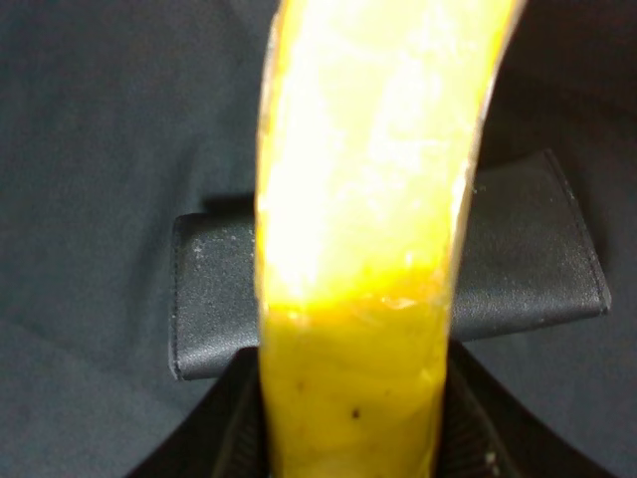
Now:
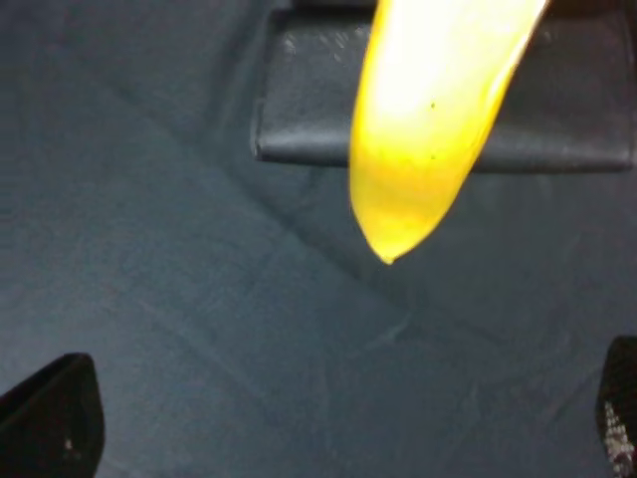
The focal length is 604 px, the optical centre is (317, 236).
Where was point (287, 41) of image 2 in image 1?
[195, 248]
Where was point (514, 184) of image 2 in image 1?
[483, 347]
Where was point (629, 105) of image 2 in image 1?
[583, 246]
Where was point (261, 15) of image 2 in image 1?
[169, 219]
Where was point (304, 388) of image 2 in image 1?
out of view
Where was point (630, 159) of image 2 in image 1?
[602, 304]
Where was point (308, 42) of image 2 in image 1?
[216, 243]
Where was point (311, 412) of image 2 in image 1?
out of view
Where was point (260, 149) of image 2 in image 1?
[180, 371]
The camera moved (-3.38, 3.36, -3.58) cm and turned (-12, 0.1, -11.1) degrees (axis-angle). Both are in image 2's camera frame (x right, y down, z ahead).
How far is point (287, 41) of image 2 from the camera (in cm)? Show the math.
Same point in image 1: (195, 248)
Lens distortion: small
Without the rotation = (195, 248) rotated by (12, -0.1, 11.1) degrees = (204, 96)
Shift in x = 204 − 287 = -83 px
Pixels from centre = 204 − 317 = -113 px
Depth = (focal length × move right − pixels from centre × move ahead) ÷ shift = (604 × (-3.38) − (-113) × (-3.58)) ÷ (-83) = (-2041.52 − 404.54) ÷ (-83) = -2446.06 ÷ (-83) = 29.5 cm
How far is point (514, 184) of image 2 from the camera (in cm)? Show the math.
Same point in image 1: (483, 347)
Lens distortion: small
Without the rotation = (483, 347) rotated by (12, -0.1, 11.1) degrees = (466, 249)
Shift in y = 249 − 184 = 65 px
Pixels from centre = 249 − 236 = 13 px
Depth = (focal length × move down − pixels from centre × move ahead) ÷ shift = (604 × 3.36 − 13 × (-3.58)) ÷ 65 = (2029.44 − (-46.54)) ÷ 65 = 2075.98 ÷ 65 = 31.9 cm
